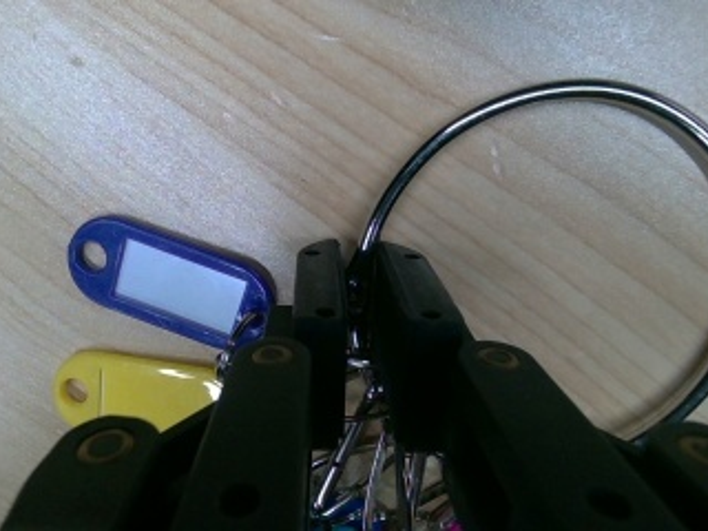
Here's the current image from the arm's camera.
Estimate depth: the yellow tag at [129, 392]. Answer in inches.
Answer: Around 4.5 inches
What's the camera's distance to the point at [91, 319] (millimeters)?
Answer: Around 112 millimeters
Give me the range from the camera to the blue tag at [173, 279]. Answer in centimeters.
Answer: Around 10.5 centimeters
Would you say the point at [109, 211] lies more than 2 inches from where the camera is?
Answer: Yes
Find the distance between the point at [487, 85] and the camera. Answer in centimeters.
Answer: Around 9.6 centimeters
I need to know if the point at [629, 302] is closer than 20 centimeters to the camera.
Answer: Yes
